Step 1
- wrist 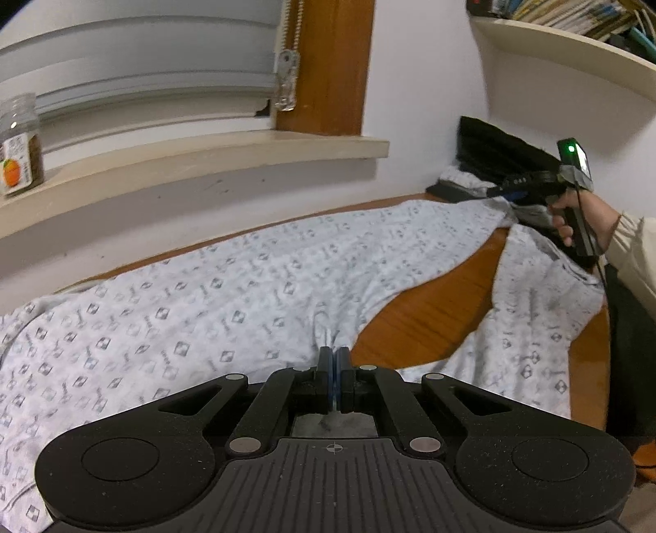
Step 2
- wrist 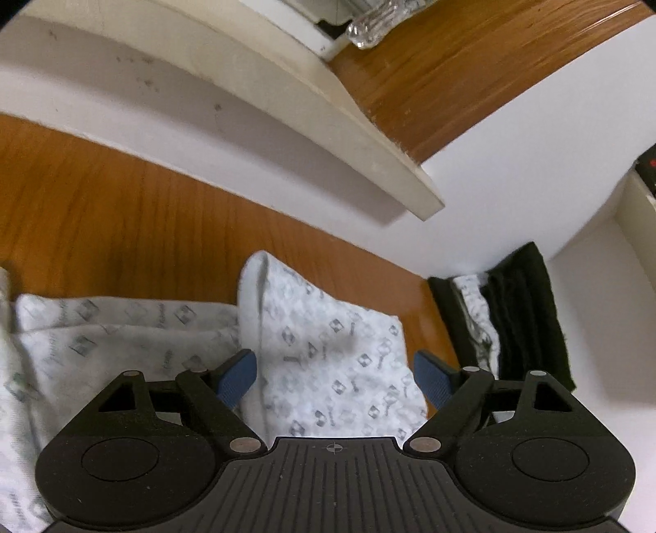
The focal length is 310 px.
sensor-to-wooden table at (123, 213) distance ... 148 millimeters
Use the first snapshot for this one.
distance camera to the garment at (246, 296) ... 241 millimeters
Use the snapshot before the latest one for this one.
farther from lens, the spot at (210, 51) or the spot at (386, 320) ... The spot at (210, 51)
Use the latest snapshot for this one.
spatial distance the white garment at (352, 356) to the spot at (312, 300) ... 55 millimeters
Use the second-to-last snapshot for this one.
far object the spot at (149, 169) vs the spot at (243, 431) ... The spot at (149, 169)
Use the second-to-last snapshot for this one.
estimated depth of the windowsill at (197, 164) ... 252 millimeters
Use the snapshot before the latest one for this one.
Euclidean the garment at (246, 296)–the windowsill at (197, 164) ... 134 millimeters
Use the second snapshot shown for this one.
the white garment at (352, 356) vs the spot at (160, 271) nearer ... The spot at (160, 271)
